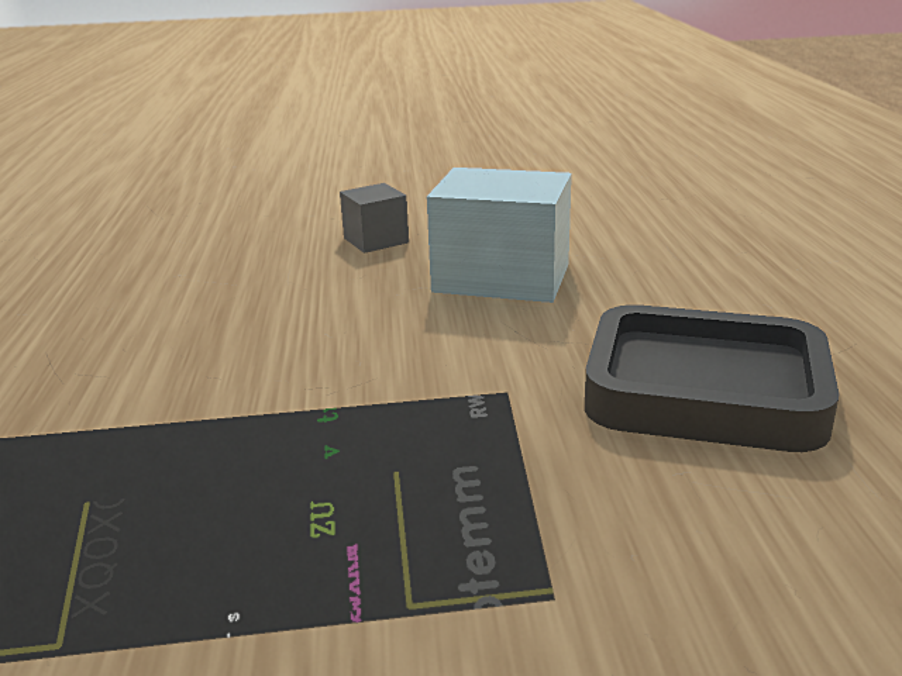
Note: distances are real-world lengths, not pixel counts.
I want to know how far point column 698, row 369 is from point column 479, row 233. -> about 0.114 m
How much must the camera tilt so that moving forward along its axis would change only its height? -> about 63°
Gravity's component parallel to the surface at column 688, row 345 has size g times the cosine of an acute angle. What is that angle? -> about 90°
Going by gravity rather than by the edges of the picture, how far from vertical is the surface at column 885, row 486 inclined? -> about 90°
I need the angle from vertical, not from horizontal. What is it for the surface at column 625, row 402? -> about 0°
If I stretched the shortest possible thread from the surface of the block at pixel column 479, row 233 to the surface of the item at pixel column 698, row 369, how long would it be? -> about 0.043 m
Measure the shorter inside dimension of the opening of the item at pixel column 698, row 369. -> about 0.053 m
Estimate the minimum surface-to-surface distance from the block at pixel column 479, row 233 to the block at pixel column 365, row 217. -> about 0.031 m
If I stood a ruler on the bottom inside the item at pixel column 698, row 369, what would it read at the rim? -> about 0.008 m
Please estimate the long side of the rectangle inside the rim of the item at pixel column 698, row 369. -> about 0.066 m
